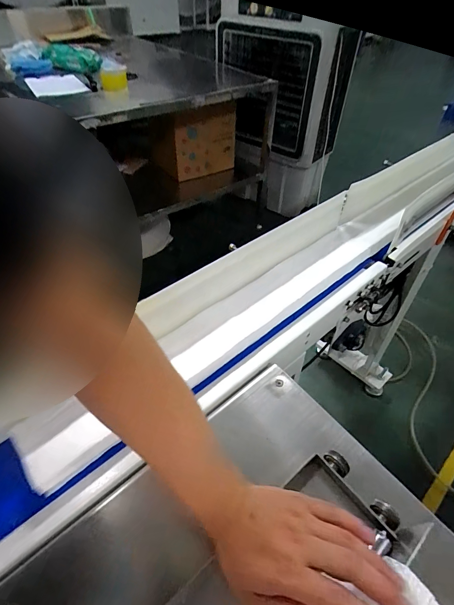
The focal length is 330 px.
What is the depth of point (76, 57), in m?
1.42
